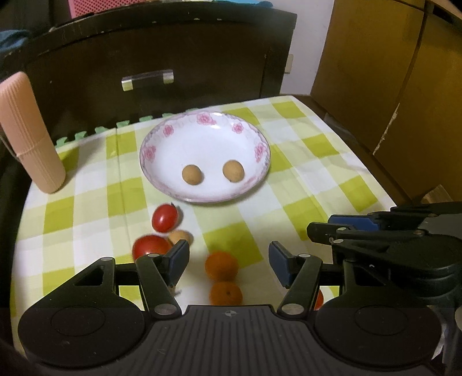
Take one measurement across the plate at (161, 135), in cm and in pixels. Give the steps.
True size ~ 18.0 cm
Edges: (140, 164), (270, 148)
Size in pixels = sqrt((270 - 140)**2 + (164 - 148)**2) = 131 px
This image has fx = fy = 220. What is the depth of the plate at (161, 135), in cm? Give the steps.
Depth = focal length * true size / size in pixels = 220 * 18.0 / 131 = 30.2 cm
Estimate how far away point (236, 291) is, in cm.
19.5
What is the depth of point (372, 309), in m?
0.052
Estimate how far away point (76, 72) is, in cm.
25.0
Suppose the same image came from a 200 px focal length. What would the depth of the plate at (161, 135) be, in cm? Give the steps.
Depth = focal length * true size / size in pixels = 200 * 18.0 / 131 = 27.5 cm
